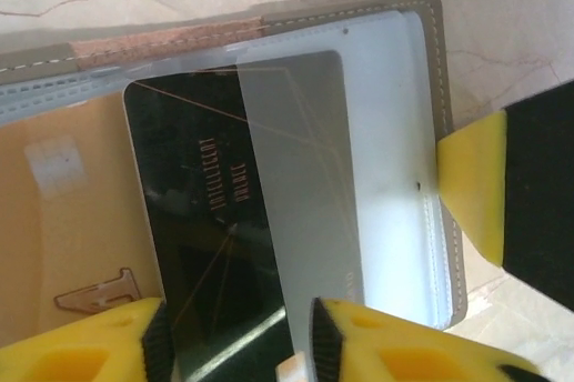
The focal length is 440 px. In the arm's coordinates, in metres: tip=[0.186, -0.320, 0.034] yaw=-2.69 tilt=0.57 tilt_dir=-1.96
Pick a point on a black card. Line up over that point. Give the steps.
Black card: pixel (208, 255)
Going straight down, the gripper lands at: (231, 310)
Error right in the image ≈ -0.006 m
Error up in the image ≈ 0.014 m
Image right, in the arm's axes = (cos(yaw), sin(yaw)) = (cos(-2.69), sin(-2.69)) = (-0.900, -0.436)
Image up, in the arm's axes = (-sin(yaw), cos(yaw)) = (0.436, -0.900)
Move = error right × image right + error up × image up = -0.006 × (-0.900, -0.436) + 0.014 × (0.436, -0.900) = (0.012, -0.010) m
Target = tip + move = (0.186, -0.320) + (0.012, -0.010) = (0.198, -0.330) m
Distance to move = √(0.012² + (-0.010)²) = 0.016 m
Lined up already (within 0.02 m)? 0.016 < 0.02, so yes
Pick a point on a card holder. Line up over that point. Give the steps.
Card holder: pixel (385, 100)
Going straight down, the gripper lands at: (231, 310)
Error right in the image ≈ 0.045 m
Error up in the image ≈ 0.047 m
Image right, in the arm's axes = (cos(yaw), sin(yaw)) = (cos(-2.69), sin(-2.69)) = (-0.900, -0.436)
Image up, in the arm's axes = (-sin(yaw), cos(yaw)) = (0.436, -0.900)
Move = error right × image right + error up × image up = 0.045 × (-0.900, -0.436) + 0.047 × (0.436, -0.900) = (-0.020, -0.062) m
Target = tip + move = (0.186, -0.320) + (-0.020, -0.062) = (0.166, -0.382) m
Distance to move = √((-0.020)² + (-0.062)²) = 0.065 m
Lined up already (within 0.02 m)? 0.065 ≥ 0.02, so no
